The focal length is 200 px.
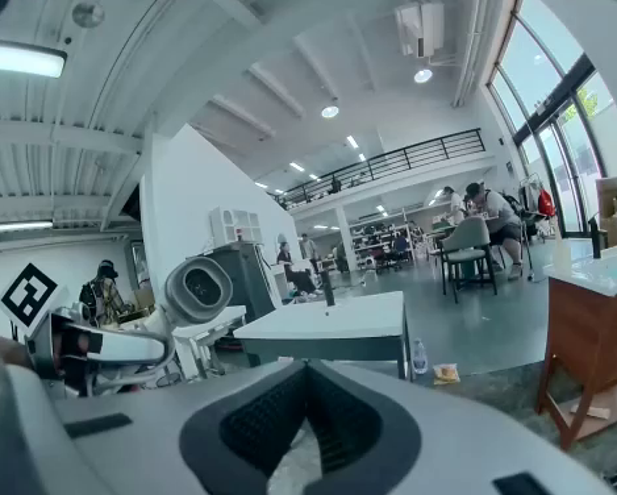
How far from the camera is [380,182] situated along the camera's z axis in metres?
6.054

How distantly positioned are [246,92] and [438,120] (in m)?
6.306

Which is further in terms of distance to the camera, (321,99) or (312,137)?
(312,137)

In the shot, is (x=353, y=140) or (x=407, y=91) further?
(x=353, y=140)

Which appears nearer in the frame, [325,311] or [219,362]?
[325,311]

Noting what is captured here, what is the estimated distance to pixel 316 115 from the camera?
6.843 m

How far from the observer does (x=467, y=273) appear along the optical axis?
2.280m

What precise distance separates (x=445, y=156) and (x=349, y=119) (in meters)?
3.511

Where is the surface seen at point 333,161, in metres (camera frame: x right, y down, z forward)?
(0.987, -3.475, 7.732)

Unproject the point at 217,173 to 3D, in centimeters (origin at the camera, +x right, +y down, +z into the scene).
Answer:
(-172.6, -143.9, 356.2)

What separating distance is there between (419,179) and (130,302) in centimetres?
727.7

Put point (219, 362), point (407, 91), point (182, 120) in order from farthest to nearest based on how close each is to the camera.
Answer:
1. point (407, 91)
2. point (182, 120)
3. point (219, 362)

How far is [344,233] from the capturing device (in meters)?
6.629

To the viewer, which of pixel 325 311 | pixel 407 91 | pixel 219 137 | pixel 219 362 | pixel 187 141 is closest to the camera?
pixel 325 311

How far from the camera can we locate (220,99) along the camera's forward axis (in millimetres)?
5382

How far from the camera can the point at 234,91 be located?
5395 mm

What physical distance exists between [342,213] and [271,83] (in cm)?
477.6

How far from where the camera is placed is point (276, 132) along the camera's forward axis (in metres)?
7.534

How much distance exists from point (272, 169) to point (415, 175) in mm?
5296

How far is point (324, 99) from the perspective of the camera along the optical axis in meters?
6.195

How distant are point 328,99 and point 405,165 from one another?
3521 millimetres

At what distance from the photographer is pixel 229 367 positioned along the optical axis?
1498 mm

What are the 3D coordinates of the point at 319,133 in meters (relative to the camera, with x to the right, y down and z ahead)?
(0.378, -4.274, 7.021)
